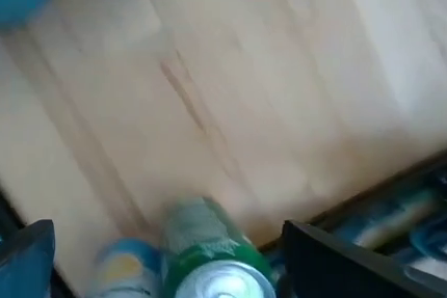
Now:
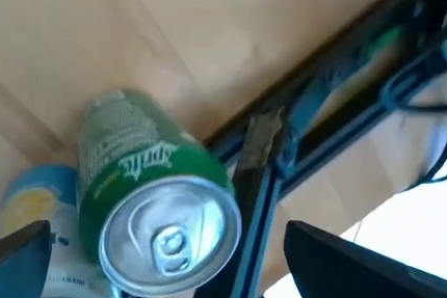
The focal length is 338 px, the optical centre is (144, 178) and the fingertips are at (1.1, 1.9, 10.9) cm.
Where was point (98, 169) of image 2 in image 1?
[185, 247]
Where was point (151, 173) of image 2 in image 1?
[220, 257]
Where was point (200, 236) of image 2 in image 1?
out of view
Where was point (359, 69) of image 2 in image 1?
[394, 215]
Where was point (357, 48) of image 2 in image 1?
[390, 200]
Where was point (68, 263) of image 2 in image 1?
out of view
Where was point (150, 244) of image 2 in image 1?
out of view
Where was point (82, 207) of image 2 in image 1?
[169, 270]
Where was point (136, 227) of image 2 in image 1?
[205, 291]
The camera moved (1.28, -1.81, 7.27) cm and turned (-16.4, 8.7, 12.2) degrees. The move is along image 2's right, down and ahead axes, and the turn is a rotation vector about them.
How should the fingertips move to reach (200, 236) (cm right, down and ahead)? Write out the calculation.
In image 1: out of view, so can't triangulate
Depth by eye: about 13.1 cm
Right of the camera = (x - centre x) * depth / focal length = (200 - 144) * 13.1 / 338 = 2.2 cm
Down from the camera = (y - centre y) * depth / focal length = (236 - 178) * 13.1 / 338 = 2.2 cm
Offset = (right, down, depth) - fingertips = (2.2, 2.2, 13.1) - (1.1, 1.9, 10.9) = (1.1, 0.3, 2.2) cm
Between the fingers? no
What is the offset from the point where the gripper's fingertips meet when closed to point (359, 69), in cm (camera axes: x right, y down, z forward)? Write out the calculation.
In image 1: (394, 215)
Lens distortion: small
Without the rotation = (394, 215) rotated by (16.4, -8.7, -12.2) degrees = (320, 74)
Shift in x = 320 - 359 = -39 px
Pixels from centre = 320 - 144 = 176 px
Depth = (focal length * move right - pixels from centre * move ahead) / shift = (338 * 1.28 - 176 * 7.27) / (-39) = (432.64 - 1279.52) / (-39) = -846.88 / (-39) = 21.7 cm
Right of the camera: about 14.0 cm
Down from the camera: about -7.1 cm
Offset = (right, down, depth) - fingertips = (14.0, -7.1, 21.7) - (1.1, 1.9, 10.9) = (12.9, -9.0, 10.8) cm
Between the fingers? no
